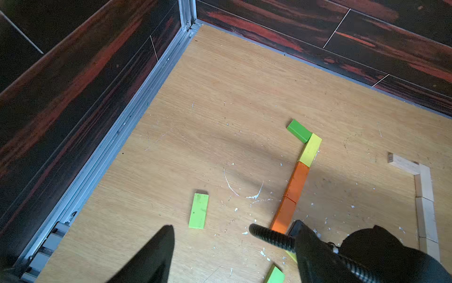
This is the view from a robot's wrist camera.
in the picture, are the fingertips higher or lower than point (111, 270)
higher
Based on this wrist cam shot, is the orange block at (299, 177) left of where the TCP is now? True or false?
false
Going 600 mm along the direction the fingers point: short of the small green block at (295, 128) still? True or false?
false
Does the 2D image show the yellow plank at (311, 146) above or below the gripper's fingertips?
above
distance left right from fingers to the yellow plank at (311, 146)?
207 mm to the right
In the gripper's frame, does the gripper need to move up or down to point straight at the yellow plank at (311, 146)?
down
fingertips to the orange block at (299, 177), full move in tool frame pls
160 mm to the right, then 148 mm down, then 237 mm forward
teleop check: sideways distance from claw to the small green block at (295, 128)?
171 mm to the right
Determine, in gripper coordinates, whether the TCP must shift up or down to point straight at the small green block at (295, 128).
down
